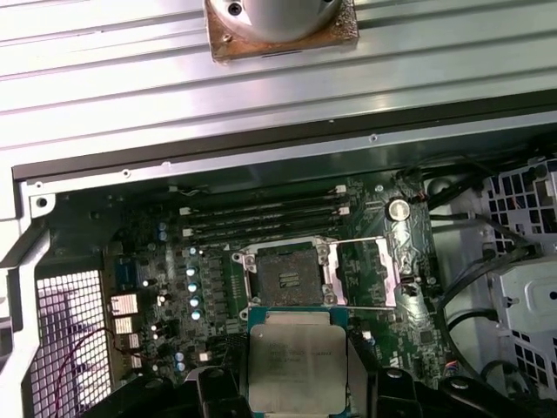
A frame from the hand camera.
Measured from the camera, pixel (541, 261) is 0.249 metres away.
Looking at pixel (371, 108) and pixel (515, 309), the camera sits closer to pixel (515, 309).
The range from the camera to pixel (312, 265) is 0.328 metres.
